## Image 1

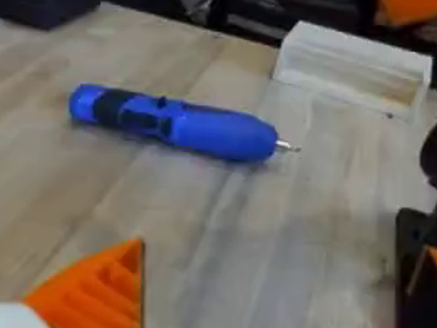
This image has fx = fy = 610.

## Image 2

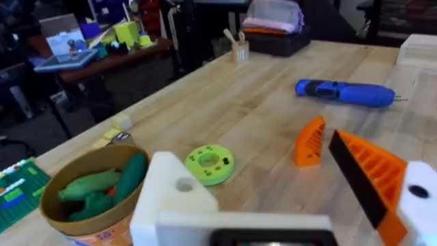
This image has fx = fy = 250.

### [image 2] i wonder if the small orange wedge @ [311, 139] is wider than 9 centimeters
no

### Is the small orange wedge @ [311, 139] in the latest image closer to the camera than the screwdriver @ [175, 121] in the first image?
yes

